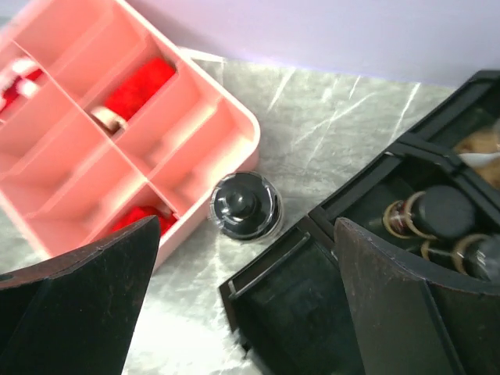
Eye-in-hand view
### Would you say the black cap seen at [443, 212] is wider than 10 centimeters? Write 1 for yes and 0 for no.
0

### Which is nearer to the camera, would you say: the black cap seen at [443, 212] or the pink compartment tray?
the black cap

